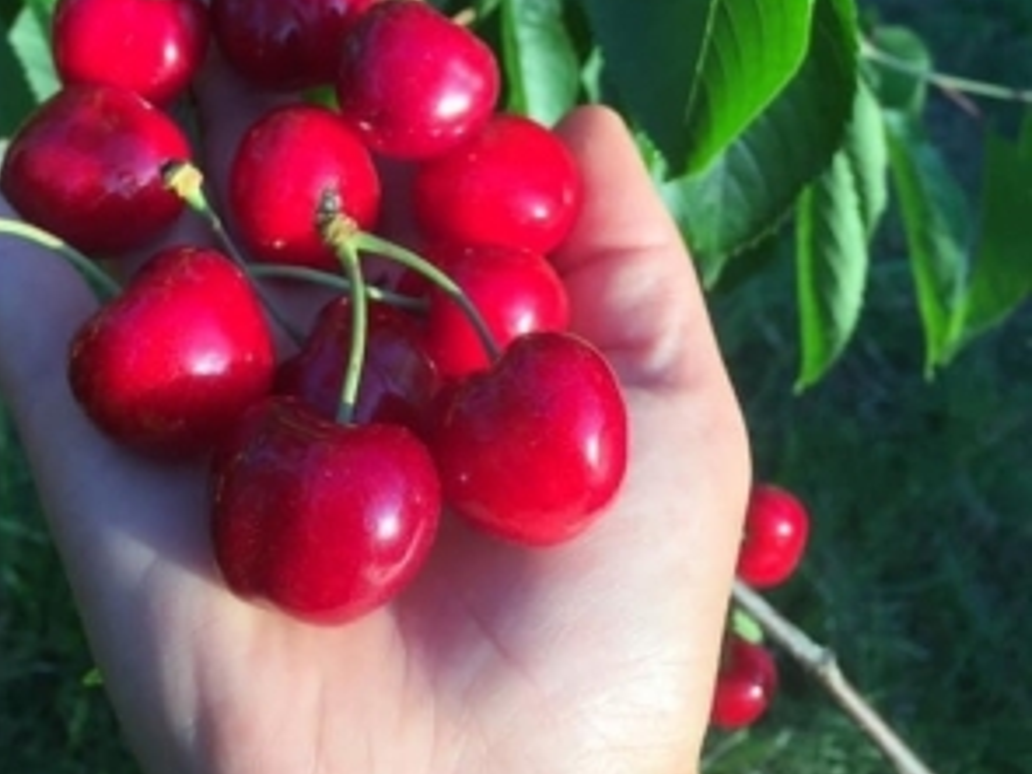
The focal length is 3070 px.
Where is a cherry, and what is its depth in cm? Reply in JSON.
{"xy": [323, 513], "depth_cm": 36.2}
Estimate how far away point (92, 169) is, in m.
0.414
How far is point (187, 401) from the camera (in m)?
0.387
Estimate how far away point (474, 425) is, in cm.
38.0
